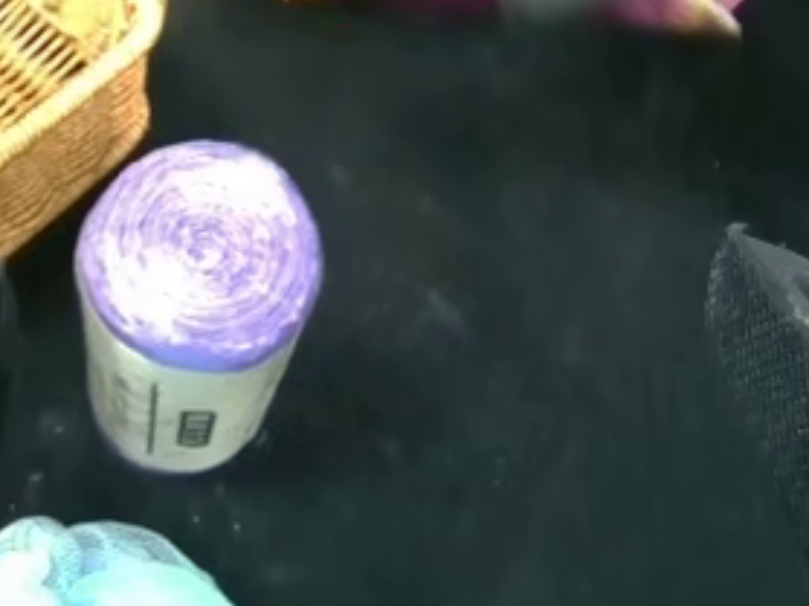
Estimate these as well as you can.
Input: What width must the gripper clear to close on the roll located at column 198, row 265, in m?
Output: I'd say 0.058 metres.
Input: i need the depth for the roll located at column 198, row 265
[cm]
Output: The camera is 23.6 centimetres from the roll located at column 198, row 265.
